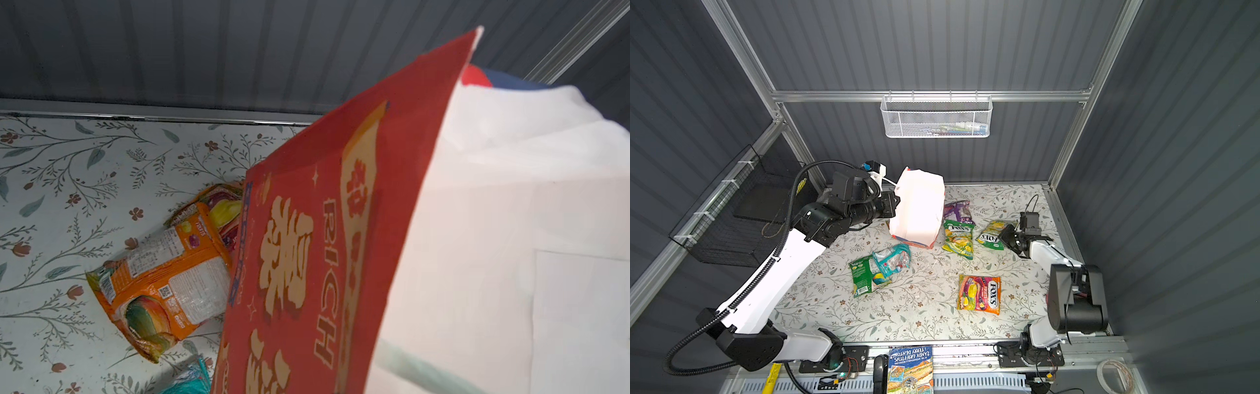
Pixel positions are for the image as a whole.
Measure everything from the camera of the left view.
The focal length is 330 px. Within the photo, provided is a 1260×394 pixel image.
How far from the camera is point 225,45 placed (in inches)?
20.13

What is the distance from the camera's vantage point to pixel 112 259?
1.386 feet

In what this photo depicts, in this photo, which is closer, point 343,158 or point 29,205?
point 343,158

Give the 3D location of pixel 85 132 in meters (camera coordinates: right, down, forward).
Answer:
(-0.312, -0.080, 0.492)

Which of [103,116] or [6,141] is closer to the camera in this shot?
[6,141]

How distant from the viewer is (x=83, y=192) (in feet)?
1.48

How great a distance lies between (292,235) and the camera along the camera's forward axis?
0.14 m

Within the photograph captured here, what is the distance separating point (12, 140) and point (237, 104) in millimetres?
299

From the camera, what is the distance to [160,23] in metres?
0.47

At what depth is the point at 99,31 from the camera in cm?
45.9

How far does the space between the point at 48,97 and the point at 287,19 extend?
1.181ft

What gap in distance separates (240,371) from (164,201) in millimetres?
359

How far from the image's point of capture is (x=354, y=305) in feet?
0.27

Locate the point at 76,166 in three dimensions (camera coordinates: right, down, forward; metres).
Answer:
(-0.308, -0.034, 0.466)

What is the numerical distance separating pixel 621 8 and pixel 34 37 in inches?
35.39

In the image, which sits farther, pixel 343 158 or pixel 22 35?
pixel 22 35

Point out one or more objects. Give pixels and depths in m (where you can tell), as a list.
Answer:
- orange packet [162, 281]: 0.375 m
- paper bag [509, 261]

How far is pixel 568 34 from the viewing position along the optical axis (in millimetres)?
632
